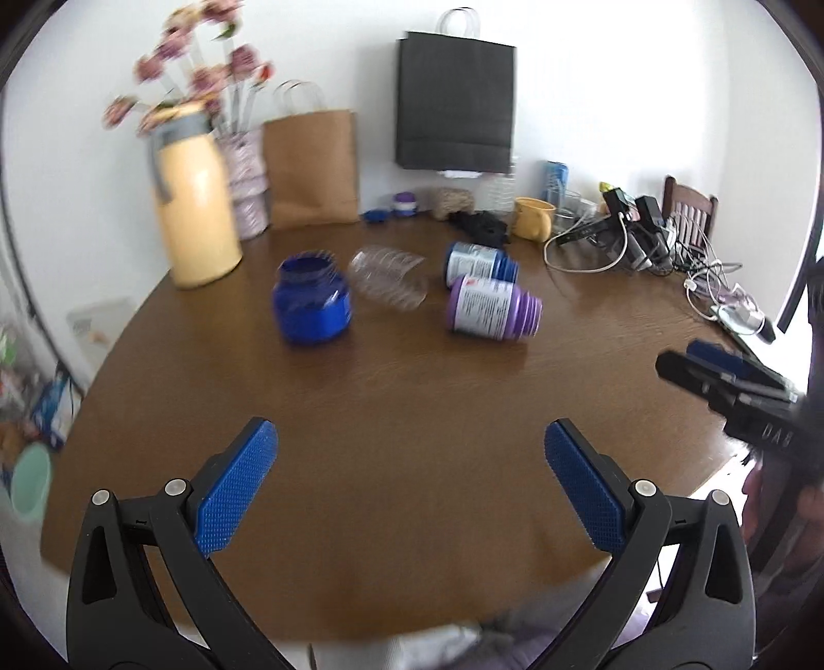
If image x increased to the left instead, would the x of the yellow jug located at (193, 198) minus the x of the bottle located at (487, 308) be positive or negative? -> positive
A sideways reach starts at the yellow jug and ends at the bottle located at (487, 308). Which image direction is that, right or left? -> right
